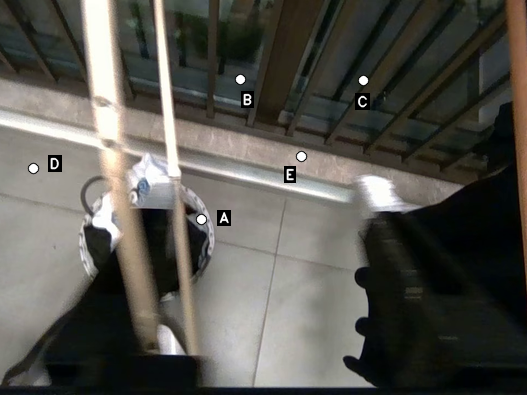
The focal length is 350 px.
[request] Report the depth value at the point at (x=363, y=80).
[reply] About 90.1 centimeters
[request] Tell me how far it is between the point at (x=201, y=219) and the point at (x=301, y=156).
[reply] About 38.6 centimeters
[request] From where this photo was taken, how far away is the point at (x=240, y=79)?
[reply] About 100.0 centimeters
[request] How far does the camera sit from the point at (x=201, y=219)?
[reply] About 107.2 centimeters
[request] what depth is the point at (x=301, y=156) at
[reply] About 118.2 centimeters
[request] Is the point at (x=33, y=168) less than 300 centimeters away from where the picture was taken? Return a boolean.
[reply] True
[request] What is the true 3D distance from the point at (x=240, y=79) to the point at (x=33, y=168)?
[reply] About 91.4 centimeters
